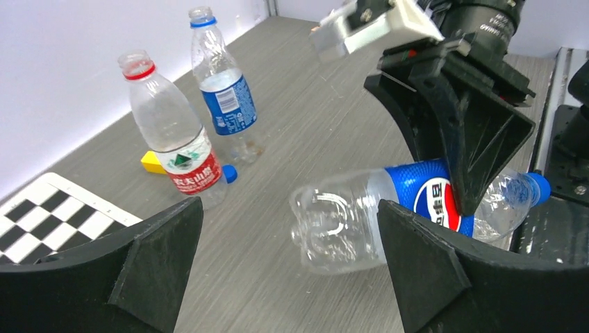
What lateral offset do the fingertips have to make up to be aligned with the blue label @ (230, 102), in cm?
8.3 cm left
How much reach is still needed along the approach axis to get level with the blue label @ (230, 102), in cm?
24.6 cm
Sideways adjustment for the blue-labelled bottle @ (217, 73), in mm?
92 mm left
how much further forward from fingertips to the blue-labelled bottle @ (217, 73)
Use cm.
25.1 cm
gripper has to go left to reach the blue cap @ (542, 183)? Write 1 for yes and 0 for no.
0
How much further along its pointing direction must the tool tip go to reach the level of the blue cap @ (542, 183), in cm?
7.4 cm
